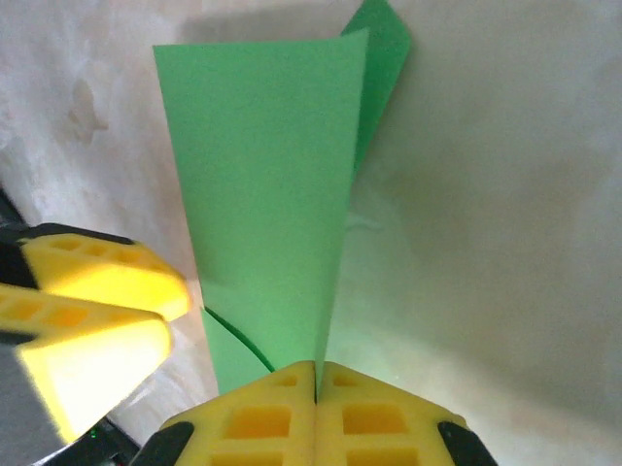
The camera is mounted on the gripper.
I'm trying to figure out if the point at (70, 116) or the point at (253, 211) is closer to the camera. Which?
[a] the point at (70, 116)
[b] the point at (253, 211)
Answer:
[b]
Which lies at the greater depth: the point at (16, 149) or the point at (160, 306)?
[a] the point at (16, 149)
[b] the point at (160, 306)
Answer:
[a]
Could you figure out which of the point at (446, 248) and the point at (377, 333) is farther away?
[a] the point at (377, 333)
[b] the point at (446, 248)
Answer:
[a]
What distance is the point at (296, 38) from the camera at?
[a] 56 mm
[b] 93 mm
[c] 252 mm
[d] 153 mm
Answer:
[b]
